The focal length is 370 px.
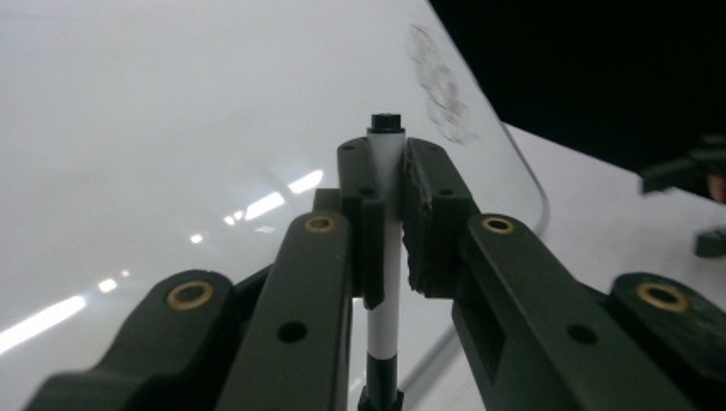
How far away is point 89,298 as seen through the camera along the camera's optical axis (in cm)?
15.8

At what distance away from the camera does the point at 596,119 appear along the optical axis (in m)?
0.73

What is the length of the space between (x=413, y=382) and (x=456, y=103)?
0.755ft

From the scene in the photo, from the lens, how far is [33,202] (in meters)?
0.16

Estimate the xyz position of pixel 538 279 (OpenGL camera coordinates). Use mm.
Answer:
(30, -13, -63)

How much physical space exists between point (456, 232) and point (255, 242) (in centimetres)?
14.2

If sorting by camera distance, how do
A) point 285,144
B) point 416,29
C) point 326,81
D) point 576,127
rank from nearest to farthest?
1. point 285,144
2. point 326,81
3. point 416,29
4. point 576,127

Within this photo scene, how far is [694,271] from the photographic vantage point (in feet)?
1.12

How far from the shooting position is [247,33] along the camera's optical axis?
241 mm

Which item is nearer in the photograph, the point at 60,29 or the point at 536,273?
the point at 536,273

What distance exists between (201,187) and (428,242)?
150 millimetres

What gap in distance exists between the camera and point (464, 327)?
81 millimetres

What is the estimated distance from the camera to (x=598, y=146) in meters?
0.75

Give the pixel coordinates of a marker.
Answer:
(387, 249)

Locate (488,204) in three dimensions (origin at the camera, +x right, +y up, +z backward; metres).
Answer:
(0.107, 0.000, -0.310)

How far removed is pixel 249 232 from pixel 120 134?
80 millimetres

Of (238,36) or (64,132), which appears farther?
(238,36)

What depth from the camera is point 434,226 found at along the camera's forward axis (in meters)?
0.09
